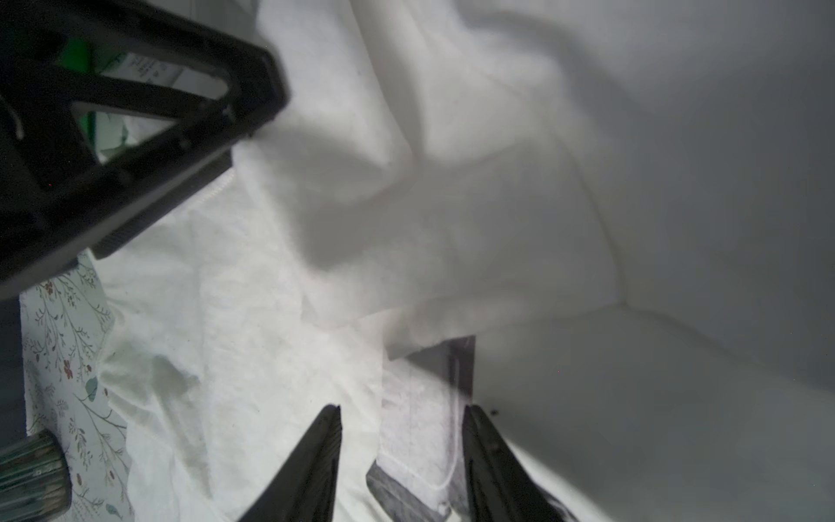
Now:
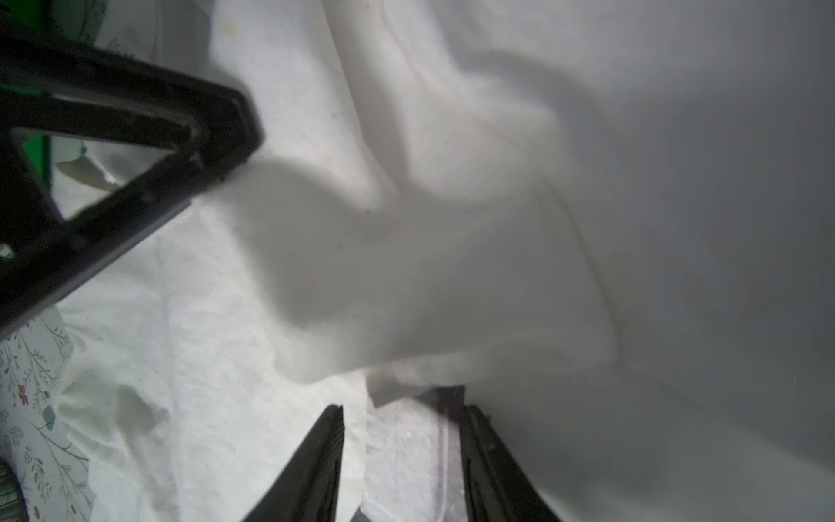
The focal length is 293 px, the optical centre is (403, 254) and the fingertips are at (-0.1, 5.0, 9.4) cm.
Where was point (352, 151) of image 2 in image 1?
[375, 106]
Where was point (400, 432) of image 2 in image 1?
[414, 386]
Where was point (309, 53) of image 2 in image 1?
[334, 15]
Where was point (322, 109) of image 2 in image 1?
[346, 66]
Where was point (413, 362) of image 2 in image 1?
[426, 310]
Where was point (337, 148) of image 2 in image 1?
[360, 104]
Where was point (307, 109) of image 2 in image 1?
[332, 67]
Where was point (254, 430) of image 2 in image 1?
[277, 391]
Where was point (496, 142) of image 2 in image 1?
[502, 94]
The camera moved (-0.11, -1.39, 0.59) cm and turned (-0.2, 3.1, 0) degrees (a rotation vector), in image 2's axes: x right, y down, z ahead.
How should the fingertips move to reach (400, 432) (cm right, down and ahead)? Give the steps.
Match in image 1: (414, 386)
Lens distortion: small
Corrected for the turn = (414, 386) rotated by (0.2, -3.1, 0) degrees = (398, 385)
Shift in y = 385 - 432 = -47 px
Pixels from centre = 385 - 254 = 131 px
Depth = (focal length * move down - pixels from centre * move ahead) / shift = (293 * (-1.39) - 131 * 0.59) / (-47) = (-407.27 - 77.29) / (-47) = -484.56 / (-47) = 10.3 cm
Right of the camera ≈ -0.1 cm
Down from the camera ≈ 5.9 cm
From the fingertips = (right, down, depth) - fingertips = (-0.1, 5.9, 10.3) - (-0.1, 5.0, 9.4) = (0.0, 0.9, 0.9) cm
Would closing now pinch that exact spot? maybe
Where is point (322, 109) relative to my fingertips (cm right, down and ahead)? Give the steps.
Match in image 1: (346, 66)
Lens distortion: small, but non-square pixels can throw off triangulation
Depth by eye ≈ 8.8 cm
Right of the camera ≈ -2.4 cm
Down from the camera ≈ -4.1 cm
From the fingertips = (right, down, depth) - fingertips = (-2.4, -4.1, 8.8) - (-0.1, 5.0, 9.4) = (-2.3, -9.1, -0.6) cm
Would closing now pinch that exact spot? no
